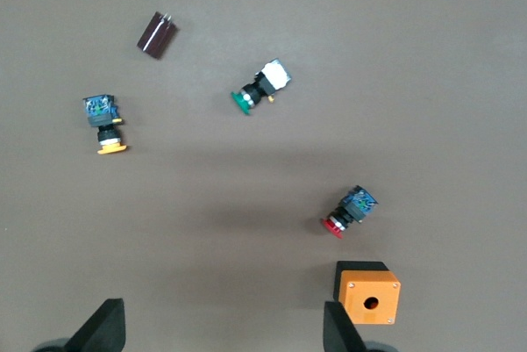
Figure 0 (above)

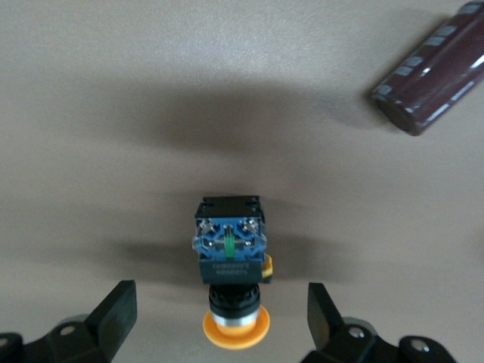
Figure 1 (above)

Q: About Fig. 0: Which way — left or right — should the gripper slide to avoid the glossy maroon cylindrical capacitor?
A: right
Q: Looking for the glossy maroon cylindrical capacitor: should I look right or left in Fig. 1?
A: right
